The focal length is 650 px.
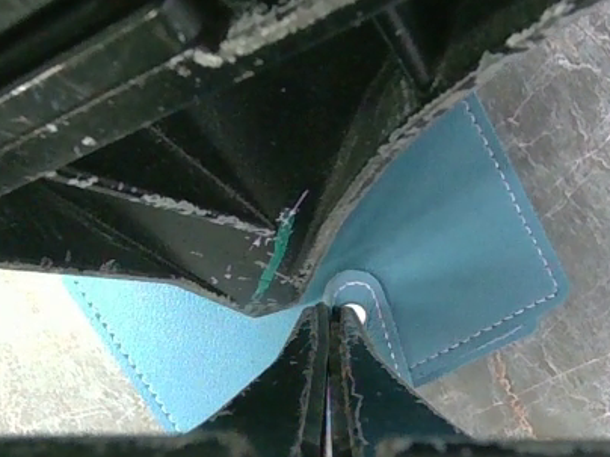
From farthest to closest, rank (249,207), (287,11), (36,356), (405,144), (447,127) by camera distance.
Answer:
(36,356)
(447,127)
(249,207)
(405,144)
(287,11)

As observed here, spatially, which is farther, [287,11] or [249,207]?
[249,207]

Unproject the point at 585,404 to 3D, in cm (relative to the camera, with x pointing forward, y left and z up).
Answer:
(18.3, -8.1, -5.1)

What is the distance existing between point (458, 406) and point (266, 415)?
0.113m

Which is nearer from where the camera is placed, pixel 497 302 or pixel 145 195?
pixel 145 195

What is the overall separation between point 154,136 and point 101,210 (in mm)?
21

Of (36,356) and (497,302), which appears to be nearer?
(497,302)

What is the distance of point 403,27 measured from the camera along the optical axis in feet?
0.211

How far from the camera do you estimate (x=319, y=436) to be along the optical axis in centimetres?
7.9

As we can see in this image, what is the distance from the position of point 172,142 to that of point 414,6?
3.9 centimetres

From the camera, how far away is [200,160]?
0.305 ft

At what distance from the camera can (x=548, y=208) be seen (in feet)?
0.557

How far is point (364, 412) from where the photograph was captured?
8.4 cm

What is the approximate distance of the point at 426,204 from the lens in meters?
0.152

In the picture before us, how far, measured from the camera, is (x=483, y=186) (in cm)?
15.1

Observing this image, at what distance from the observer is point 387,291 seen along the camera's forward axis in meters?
0.155

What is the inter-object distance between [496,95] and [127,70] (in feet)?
0.409

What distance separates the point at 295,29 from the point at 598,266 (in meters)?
0.146

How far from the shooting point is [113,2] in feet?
0.183

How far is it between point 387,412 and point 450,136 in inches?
3.28

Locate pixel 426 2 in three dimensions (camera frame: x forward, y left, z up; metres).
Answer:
(0.065, -0.012, 0.022)

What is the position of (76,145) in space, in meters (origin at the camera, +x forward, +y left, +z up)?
(0.065, 0.022, 0.008)

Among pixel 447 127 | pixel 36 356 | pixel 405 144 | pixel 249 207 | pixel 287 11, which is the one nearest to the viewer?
pixel 287 11
